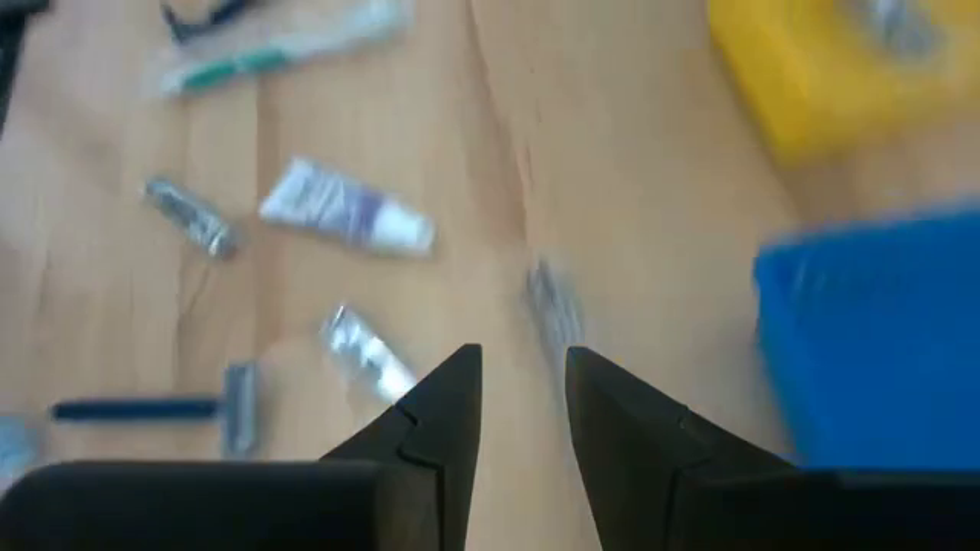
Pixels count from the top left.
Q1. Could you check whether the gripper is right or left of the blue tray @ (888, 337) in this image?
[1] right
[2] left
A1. 2

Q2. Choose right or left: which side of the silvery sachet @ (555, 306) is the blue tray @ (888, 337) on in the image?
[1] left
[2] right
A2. 2

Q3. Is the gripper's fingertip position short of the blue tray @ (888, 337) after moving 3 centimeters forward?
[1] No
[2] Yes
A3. 2

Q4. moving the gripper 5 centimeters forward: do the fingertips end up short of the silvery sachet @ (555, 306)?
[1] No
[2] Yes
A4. 2

